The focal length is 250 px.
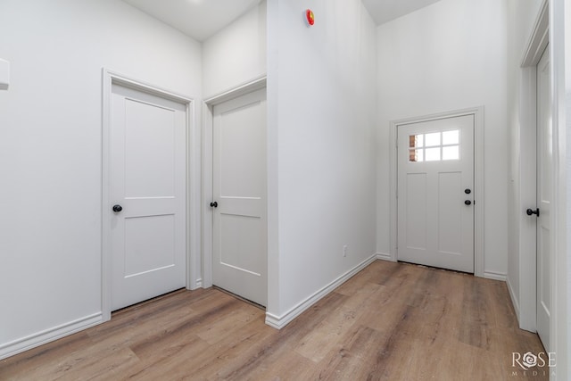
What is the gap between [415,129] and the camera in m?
3.33

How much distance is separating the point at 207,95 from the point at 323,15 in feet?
4.54

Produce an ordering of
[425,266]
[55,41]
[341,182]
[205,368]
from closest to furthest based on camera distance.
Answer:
[205,368], [55,41], [341,182], [425,266]

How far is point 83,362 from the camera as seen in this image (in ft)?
4.97

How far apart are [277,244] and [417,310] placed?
4.39 feet

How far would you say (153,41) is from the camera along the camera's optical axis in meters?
2.26

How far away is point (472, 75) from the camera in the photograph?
2951mm

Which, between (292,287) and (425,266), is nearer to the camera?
(292,287)

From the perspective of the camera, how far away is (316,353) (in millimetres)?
1585

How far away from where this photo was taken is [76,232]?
183 centimetres

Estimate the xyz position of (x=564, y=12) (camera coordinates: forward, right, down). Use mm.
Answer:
(1009, 1127, -721)

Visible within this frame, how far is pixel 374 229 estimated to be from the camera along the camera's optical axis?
3.57 meters

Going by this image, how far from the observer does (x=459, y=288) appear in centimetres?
255

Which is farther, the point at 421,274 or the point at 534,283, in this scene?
the point at 421,274

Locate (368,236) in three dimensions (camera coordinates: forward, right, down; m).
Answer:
(3.39, 1.13, 0.63)

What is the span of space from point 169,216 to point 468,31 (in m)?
4.00

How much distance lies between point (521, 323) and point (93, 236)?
3.24 meters

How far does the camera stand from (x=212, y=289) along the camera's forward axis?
8.53 ft

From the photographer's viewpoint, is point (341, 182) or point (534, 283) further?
point (341, 182)

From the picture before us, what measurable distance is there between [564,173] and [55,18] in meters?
3.02

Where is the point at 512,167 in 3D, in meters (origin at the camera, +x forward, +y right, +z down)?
(2.34, 2.13, -0.22)

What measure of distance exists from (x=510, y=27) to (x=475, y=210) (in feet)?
6.18

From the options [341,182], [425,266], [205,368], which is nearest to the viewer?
[205,368]
